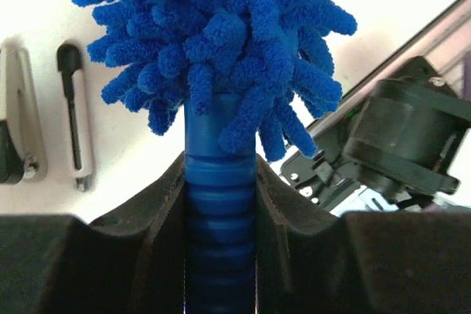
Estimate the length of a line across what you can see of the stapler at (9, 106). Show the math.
True size ≈ 14.4 cm
Edges: (4, 48), (17, 182)
Apparent size = √((17 − 4)² + (182 − 48)²) = 135 px
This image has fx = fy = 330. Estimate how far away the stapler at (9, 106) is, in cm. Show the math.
Depth = focal length × true size ÷ apparent size = 330 × 14.4 ÷ 135 = 35.2 cm
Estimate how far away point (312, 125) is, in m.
0.370
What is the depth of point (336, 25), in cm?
10.6
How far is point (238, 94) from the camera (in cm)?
10.7
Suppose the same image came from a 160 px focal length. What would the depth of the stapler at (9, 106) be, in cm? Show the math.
Depth = focal length × true size ÷ apparent size = 160 × 14.4 ÷ 135 = 17.1 cm
